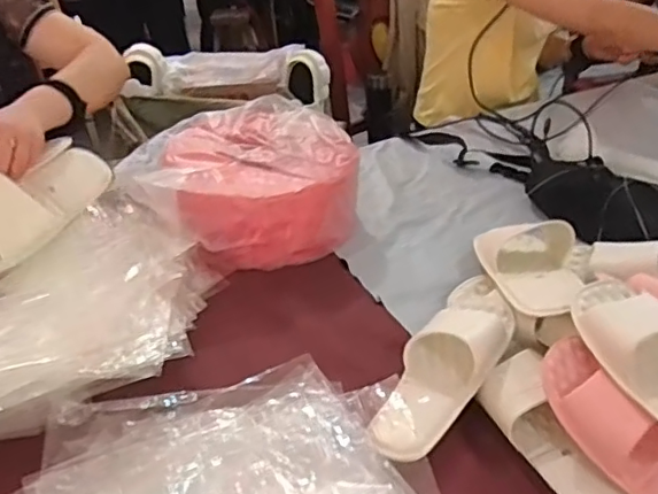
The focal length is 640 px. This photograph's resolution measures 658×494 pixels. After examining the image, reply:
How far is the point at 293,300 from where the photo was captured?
829mm

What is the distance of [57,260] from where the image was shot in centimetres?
78.5

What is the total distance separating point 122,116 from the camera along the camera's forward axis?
1.31m

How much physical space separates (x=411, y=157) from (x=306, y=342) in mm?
454

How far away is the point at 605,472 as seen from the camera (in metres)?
0.59

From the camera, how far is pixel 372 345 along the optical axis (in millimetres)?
749

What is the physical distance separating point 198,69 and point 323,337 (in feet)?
2.93

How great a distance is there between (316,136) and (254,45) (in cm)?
162.5

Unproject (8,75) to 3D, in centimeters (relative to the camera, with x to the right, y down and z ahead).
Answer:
(-51.7, -27.7, 105.2)

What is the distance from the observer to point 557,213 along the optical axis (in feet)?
3.06

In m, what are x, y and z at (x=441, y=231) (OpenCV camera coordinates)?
(0.164, -0.023, 0.935)

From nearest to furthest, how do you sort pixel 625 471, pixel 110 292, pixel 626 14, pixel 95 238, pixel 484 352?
pixel 625 471
pixel 484 352
pixel 110 292
pixel 95 238
pixel 626 14

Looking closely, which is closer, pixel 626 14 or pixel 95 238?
pixel 95 238

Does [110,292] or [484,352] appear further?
[110,292]

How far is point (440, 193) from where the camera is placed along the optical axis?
100.4 centimetres

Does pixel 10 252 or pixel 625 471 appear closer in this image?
pixel 625 471

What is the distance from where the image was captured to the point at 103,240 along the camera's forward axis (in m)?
0.80

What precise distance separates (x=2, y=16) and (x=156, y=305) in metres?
0.62

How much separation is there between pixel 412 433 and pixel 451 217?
16.26 inches

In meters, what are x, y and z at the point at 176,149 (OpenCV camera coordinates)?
(-0.217, -0.138, 0.920)

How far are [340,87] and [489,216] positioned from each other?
68.4 centimetres

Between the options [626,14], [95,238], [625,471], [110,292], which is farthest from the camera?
[626,14]

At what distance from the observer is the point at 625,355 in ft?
2.00
